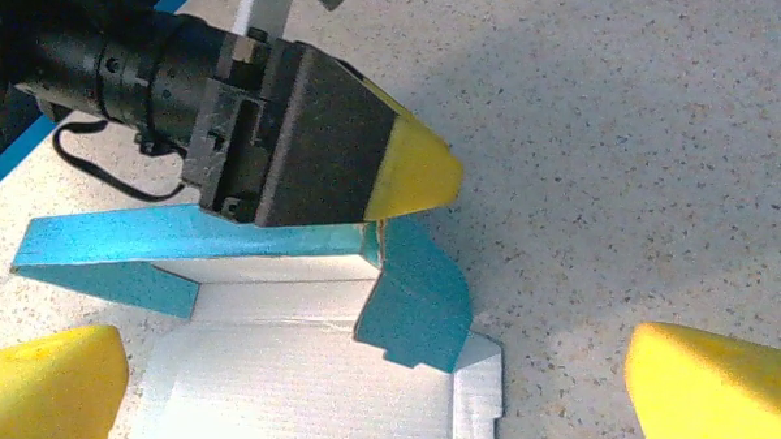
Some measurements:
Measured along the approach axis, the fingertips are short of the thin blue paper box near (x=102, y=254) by 11.6cm.
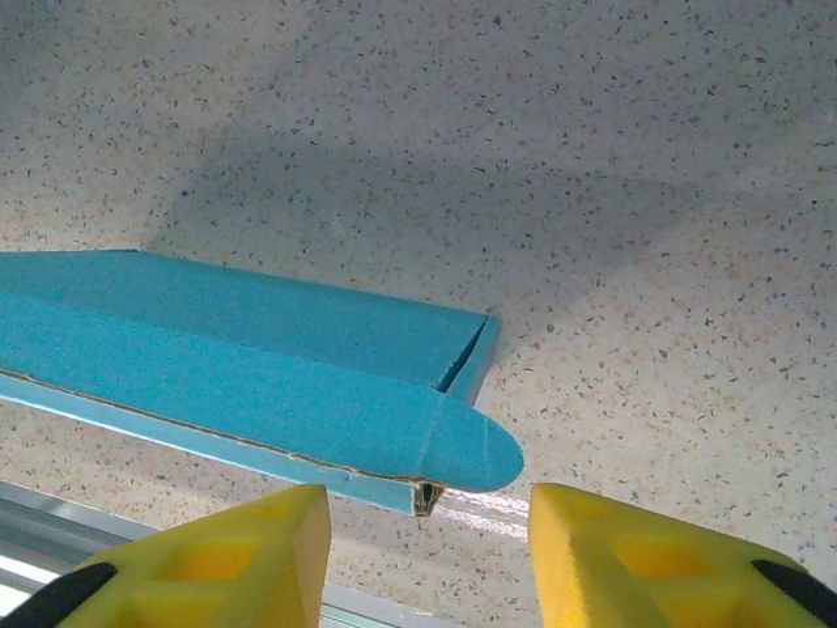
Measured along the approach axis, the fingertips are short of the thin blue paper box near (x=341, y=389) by 3.4cm.
